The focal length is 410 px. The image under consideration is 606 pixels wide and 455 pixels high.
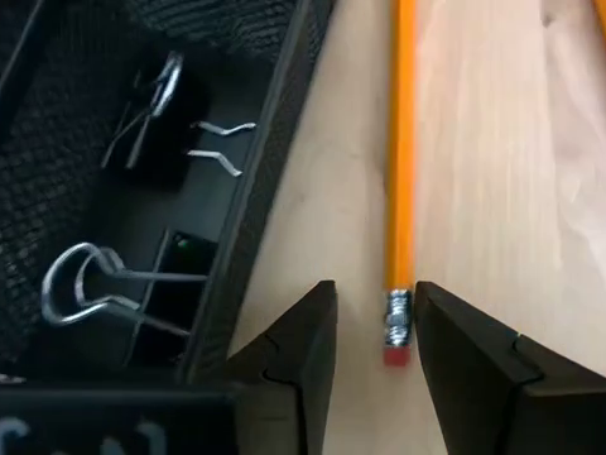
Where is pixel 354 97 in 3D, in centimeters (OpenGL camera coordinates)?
(1.5, 3.9, -12.2)

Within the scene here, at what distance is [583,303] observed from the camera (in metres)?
0.104

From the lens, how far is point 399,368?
104mm

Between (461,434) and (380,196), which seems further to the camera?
(380,196)

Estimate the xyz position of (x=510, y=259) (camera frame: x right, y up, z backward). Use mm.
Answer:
(57, -9, -109)

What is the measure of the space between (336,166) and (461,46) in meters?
0.055

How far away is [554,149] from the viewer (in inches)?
4.55

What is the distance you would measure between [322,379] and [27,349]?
0.082 m

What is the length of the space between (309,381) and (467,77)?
0.101 meters

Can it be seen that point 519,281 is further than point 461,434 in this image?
Yes

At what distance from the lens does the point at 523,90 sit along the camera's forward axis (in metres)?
0.120

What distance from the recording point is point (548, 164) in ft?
0.377

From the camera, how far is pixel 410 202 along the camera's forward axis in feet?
0.362

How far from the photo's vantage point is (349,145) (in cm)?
11.9

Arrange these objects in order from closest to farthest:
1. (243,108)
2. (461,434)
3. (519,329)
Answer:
(461,434), (519,329), (243,108)

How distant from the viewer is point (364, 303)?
108 mm

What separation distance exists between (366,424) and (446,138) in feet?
0.268

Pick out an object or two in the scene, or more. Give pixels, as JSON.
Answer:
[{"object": "organizer", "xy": [255, 190]}]
